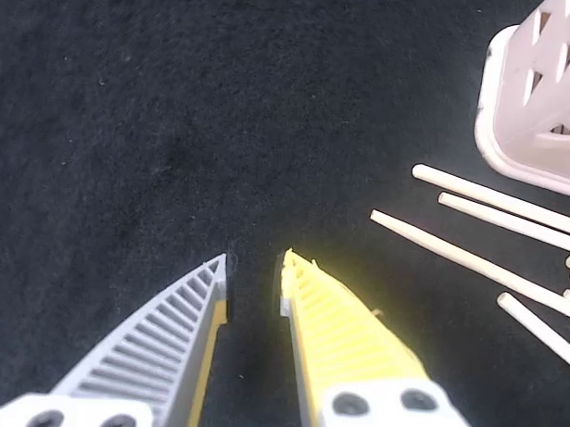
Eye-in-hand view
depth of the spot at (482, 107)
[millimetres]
178 mm.
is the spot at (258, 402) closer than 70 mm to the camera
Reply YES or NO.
NO.
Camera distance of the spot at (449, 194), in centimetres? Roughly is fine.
17 cm.
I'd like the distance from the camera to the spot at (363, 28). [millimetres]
183 mm.
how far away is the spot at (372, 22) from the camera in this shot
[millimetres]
184 mm.
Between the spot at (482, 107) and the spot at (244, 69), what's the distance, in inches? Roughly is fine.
4 in.
